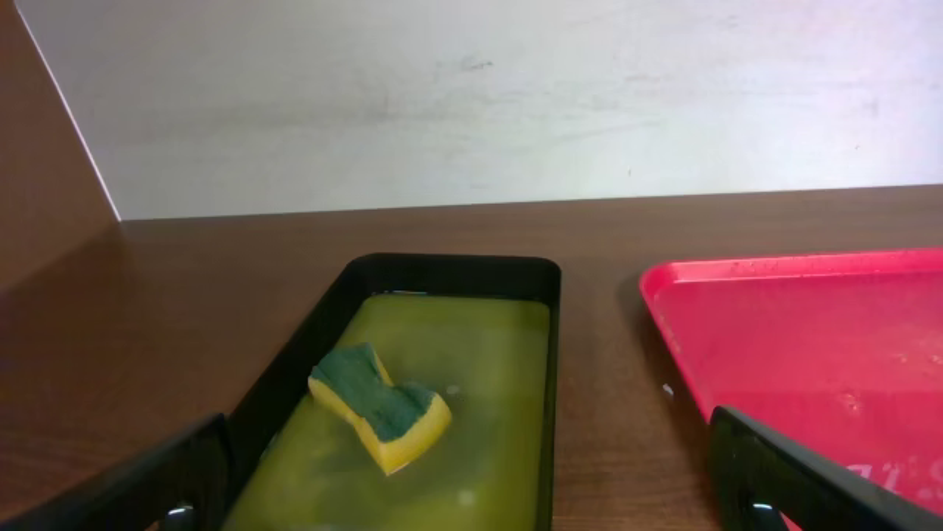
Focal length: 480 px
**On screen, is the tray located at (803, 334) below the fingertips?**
no

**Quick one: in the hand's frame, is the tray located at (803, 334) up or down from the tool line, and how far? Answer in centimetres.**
down by 13.5 cm

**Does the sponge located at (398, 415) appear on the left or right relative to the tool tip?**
left

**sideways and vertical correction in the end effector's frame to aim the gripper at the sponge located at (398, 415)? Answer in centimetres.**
left by 4.4 cm; down by 13.2 cm

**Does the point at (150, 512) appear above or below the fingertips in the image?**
below

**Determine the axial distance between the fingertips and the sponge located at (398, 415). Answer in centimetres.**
14.5 cm

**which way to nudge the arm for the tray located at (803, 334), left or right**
right

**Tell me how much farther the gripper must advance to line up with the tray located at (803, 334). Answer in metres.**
0.234 m

